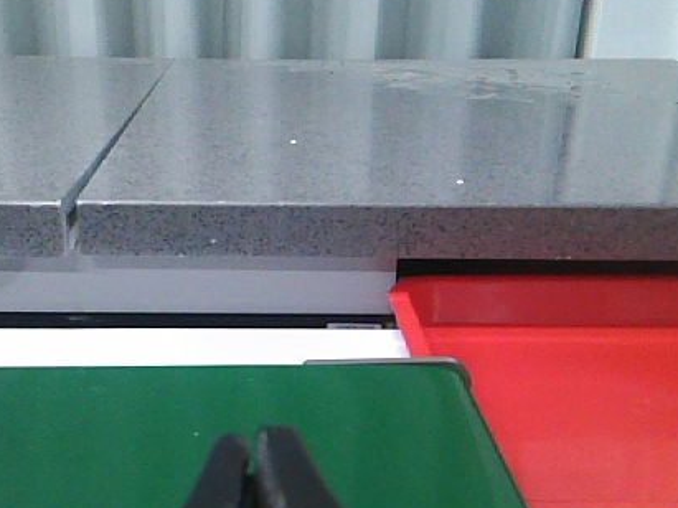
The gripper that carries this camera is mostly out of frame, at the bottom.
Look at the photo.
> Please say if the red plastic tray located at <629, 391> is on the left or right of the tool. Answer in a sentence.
In the photo, the red plastic tray located at <629, 391> is found to the right of the gripper.
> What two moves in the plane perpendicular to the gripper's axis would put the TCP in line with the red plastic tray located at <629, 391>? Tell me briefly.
Go 22.3 centimeters right and 16.8 centimeters down.
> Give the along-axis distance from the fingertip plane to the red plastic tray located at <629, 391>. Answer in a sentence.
Ignoring sideways offset, the red plastic tray located at <629, 391> is ahead of the fingertips along the approach axis by 33.9 centimeters.
